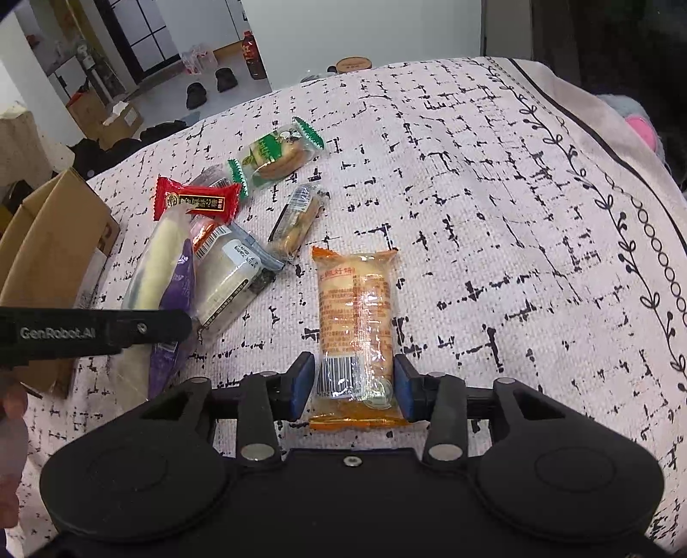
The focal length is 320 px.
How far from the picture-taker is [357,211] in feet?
0.726

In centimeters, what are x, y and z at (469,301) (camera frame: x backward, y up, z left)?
(-16.8, -1.1, -6.4)

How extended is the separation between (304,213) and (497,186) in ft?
0.455

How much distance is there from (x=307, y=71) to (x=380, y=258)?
1.280 metres

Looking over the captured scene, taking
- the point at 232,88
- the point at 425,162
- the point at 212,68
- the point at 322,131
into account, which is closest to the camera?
the point at 425,162

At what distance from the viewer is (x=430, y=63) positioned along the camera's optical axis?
312 millimetres

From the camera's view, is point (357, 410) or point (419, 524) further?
point (357, 410)

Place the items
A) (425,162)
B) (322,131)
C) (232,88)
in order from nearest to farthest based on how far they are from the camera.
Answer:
(425,162), (322,131), (232,88)

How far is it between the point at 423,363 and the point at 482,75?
1.021 feet

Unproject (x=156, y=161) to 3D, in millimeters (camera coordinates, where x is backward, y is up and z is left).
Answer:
(-333, 154, 251)

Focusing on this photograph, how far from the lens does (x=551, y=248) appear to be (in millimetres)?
177

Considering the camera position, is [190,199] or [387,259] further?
[190,199]

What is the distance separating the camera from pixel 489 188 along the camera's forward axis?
0.675 ft

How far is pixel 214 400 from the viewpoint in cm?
8.4

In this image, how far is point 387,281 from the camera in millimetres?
157

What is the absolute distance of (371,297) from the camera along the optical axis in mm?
147

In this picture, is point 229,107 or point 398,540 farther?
point 229,107

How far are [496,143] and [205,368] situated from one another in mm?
280

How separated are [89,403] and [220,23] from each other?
253.7 centimetres

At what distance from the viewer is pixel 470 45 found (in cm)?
103.6

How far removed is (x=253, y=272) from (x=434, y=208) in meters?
0.123

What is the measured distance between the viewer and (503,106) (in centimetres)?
24.9

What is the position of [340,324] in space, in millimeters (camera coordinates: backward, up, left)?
(-143, -19, 5)
